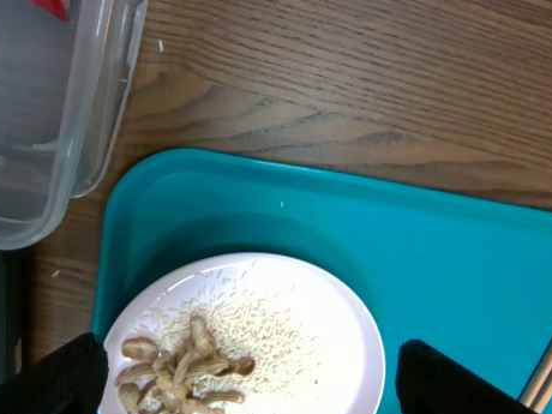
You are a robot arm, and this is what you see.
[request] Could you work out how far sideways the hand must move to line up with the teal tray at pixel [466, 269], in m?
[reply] 0.15 m right
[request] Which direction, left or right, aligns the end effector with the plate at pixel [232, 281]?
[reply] Left
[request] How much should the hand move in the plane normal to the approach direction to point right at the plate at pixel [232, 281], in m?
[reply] 0.01 m left, 0.07 m down
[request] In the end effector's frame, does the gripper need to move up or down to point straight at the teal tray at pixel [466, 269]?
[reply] Down
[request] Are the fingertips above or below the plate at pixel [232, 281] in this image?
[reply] Below
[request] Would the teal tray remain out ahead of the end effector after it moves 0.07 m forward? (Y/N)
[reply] Y
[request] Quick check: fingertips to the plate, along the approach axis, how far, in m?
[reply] 0.13 m
